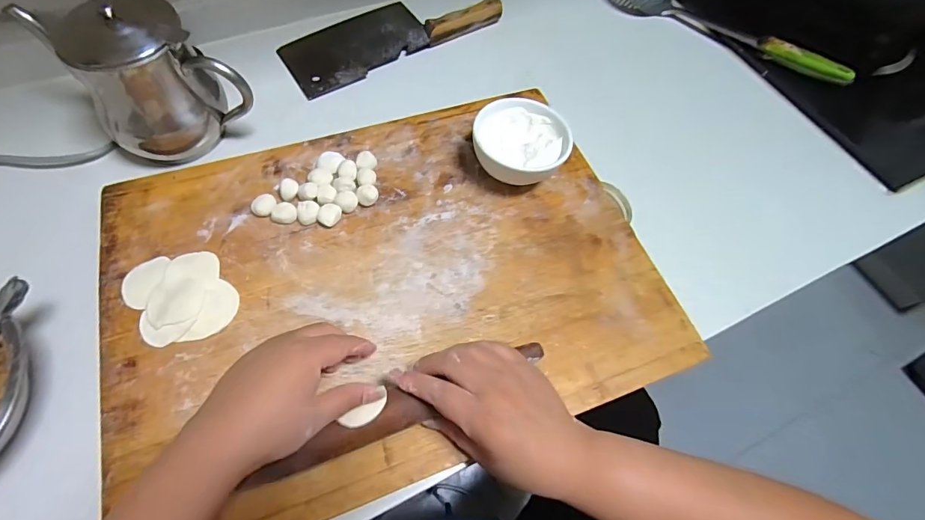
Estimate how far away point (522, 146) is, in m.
0.438
